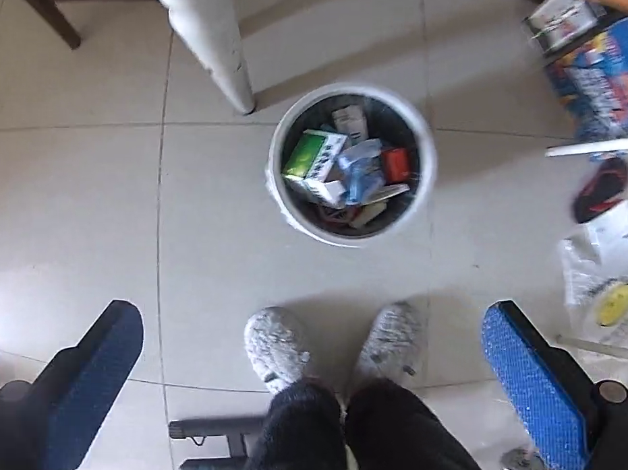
[INFO] required jaw opening for the white-and-green medicine carton at (312, 171): 0.08 metres
[INFO] the white-and-green medicine carton at (312, 171) range from camera: 0.58 metres
